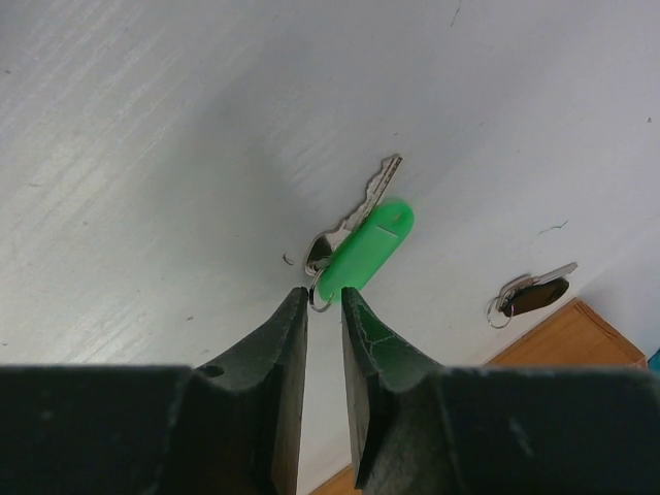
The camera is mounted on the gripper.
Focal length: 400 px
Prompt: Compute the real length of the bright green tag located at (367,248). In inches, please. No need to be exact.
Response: 2 inches

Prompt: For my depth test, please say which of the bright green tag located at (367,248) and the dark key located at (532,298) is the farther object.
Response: the dark key

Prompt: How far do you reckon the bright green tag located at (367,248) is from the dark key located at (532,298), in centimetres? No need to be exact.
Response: 13 centimetres

